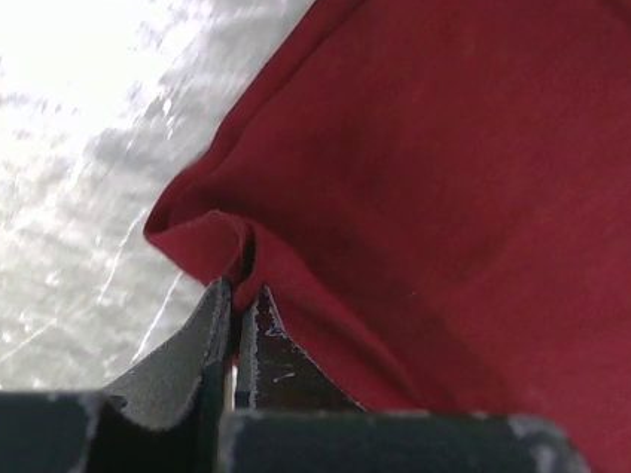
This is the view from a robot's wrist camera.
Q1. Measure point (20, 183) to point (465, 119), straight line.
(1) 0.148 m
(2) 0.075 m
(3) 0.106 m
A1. 1

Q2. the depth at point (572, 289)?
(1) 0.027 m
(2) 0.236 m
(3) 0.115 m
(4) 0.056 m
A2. 2

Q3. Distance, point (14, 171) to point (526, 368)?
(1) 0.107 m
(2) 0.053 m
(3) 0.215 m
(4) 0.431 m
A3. 3

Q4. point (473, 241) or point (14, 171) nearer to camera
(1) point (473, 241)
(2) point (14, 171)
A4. 2

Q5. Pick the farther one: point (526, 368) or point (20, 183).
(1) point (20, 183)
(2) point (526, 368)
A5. 2

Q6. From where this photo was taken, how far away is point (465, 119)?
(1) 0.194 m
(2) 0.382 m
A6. 1

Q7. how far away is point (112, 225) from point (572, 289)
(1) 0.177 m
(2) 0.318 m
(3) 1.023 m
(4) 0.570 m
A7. 1

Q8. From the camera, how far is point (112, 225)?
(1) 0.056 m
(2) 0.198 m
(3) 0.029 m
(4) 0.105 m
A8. 2

